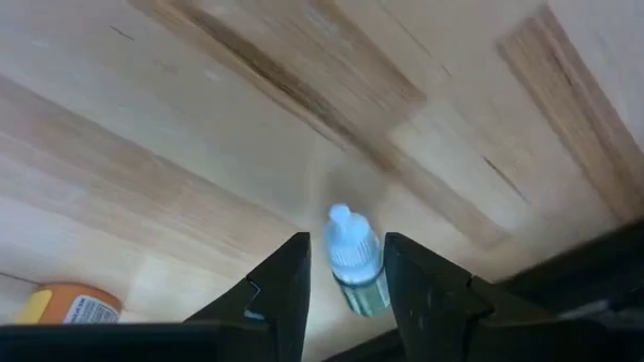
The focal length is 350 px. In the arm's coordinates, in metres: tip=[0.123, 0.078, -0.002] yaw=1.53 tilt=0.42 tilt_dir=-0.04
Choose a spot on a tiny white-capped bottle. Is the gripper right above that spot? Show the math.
Tiny white-capped bottle: at (354, 263)
Where the gripper would land: (355, 246)
Error right in the picture ≈ 0.000 m
Error up in the picture ≈ -0.005 m
Picture right, in the arm's axes = (cos(yaw), sin(yaw)) = (cos(1.53), sin(1.53)) = (0.041, 0.999)
Picture up, in the arm's axes = (-sin(yaw), cos(yaw)) = (-0.999, 0.041)
Move = error right × picture right + error up × picture up = 0.000 × (0.041, 0.999) + (-0.005) × (-0.999, 0.041) = (0.005, 0.000) m
New position = tip + move = (0.123, 0.078) + (0.005, 0.000) = (0.128, 0.078) m
Length of the move = √(0.005² + 0.000²) = 0.005 m
Lined up (within 0.02 m)? 0.005 < 0.02, so yes
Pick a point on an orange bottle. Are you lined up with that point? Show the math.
Orange bottle: at (72, 303)
Where the gripper would land: (355, 246)
Error right in the picture ≈ -0.108 m
Error up in the picture ≈ -0.037 m
Picture right, in the arm's axes = (cos(yaw), sin(yaw)) = (cos(1.53), sin(1.53)) = (0.041, 0.999)
Picture up, in the arm's axes = (-sin(yaw), cos(yaw)) = (-0.999, 0.041)
Move = error right × picture right + error up × picture up = -0.108 × (0.041, 0.999) + (-0.037) × (-0.999, 0.041) = (0.033, -0.109) m
New position = tip + move = (0.123, 0.078) + (0.033, -0.109) = (0.156, -0.031) m
Length of the move = √(0.033² + (-0.109)²) = 0.114 m
Lined up (within 0.02 m)? 0.114 ≥ 0.02, so no
